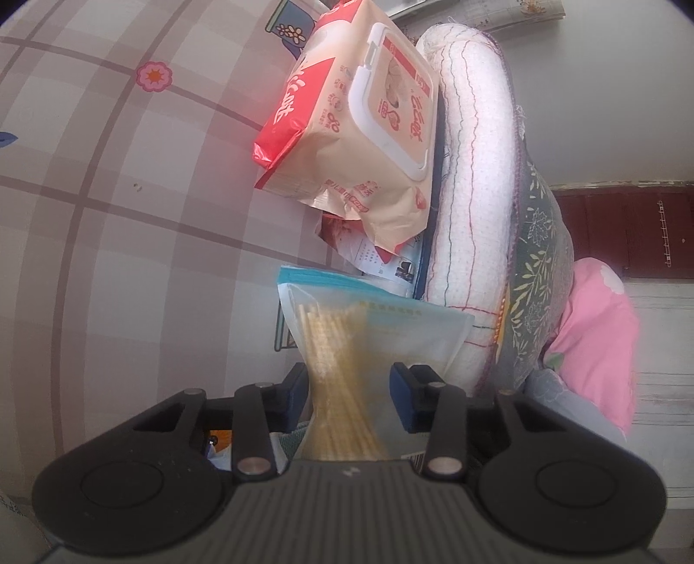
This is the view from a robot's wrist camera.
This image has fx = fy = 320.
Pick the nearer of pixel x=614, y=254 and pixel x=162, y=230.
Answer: Pretty sure it's pixel x=162, y=230.
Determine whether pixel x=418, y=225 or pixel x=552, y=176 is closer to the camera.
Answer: Pixel x=418, y=225, by the look of it.
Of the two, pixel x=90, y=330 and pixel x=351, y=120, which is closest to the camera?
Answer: Pixel x=90, y=330 is closer to the camera.
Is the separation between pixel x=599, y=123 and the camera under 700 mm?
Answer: No.
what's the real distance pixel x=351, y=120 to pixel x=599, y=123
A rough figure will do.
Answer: 2152 mm or so.
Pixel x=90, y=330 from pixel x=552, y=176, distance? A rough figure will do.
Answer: Best guess: 2733 mm.
